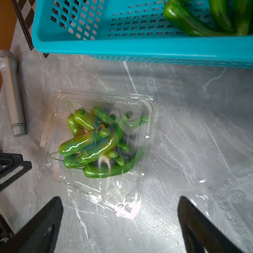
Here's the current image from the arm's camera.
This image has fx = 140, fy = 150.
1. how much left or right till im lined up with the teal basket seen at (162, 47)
About 3.2 centimetres to the right.
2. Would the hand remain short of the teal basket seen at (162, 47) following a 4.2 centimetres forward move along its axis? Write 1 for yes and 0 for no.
1
